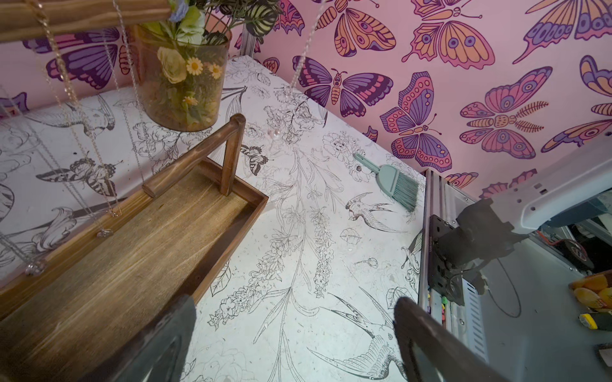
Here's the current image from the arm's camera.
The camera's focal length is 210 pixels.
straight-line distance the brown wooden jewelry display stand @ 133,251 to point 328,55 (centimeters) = 67.8
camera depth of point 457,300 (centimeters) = 40.5
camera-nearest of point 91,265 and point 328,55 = point 91,265
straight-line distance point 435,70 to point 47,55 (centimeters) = 81.0
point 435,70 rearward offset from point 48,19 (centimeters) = 44.4
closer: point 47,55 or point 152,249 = point 152,249
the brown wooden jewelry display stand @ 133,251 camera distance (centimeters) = 28.1
